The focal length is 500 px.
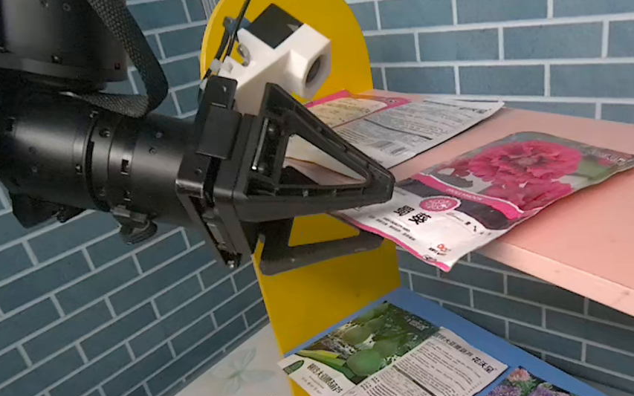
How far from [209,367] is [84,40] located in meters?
0.794

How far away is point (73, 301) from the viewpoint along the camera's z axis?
81.5cm

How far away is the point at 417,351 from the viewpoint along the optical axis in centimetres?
58.1

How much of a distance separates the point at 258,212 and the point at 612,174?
0.213 m

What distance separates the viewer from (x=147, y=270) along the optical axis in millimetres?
891

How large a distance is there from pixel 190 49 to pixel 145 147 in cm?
67.7

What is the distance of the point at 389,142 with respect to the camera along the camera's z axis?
411 mm

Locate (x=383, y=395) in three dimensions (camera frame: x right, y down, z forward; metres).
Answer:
(0.076, 0.206, 0.530)

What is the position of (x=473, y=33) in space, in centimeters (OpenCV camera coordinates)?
(20.8, -19.5, 65.2)

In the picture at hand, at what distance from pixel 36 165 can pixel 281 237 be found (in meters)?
0.126

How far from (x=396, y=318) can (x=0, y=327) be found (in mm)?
542

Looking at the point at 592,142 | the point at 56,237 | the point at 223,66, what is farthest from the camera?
the point at 56,237

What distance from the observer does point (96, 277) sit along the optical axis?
2.742ft

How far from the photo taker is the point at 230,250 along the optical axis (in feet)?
0.955

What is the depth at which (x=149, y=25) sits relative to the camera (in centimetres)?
86.9

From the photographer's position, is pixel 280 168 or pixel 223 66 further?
pixel 223 66

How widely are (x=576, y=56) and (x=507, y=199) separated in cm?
38.3

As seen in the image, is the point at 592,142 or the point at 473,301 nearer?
the point at 592,142

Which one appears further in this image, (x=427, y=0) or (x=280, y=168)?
(x=427, y=0)

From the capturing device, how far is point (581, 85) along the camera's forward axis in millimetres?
574

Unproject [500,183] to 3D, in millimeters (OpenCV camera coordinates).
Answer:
(114, -8, 297)

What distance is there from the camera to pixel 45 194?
298 mm

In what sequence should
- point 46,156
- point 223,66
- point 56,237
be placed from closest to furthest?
point 46,156 < point 223,66 < point 56,237
